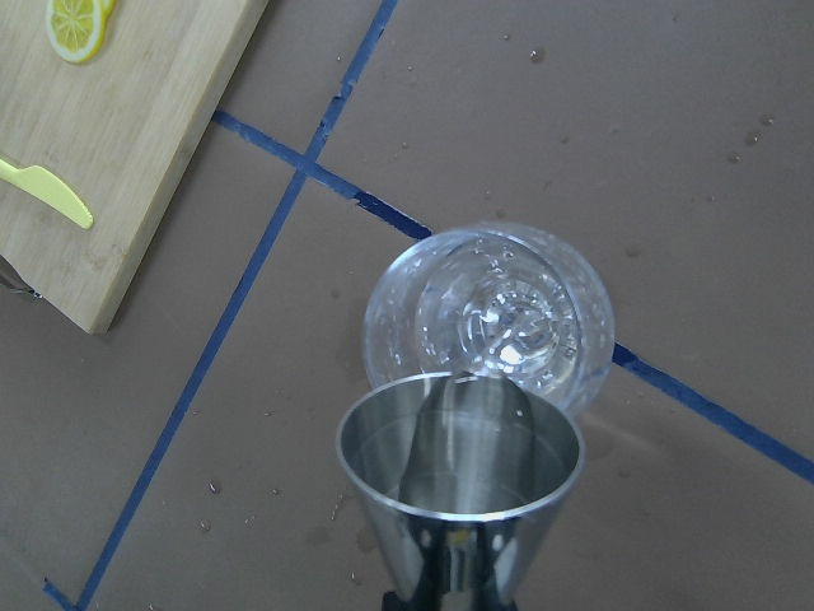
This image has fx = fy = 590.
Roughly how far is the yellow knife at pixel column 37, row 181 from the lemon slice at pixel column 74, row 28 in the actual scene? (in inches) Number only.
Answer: 4.5
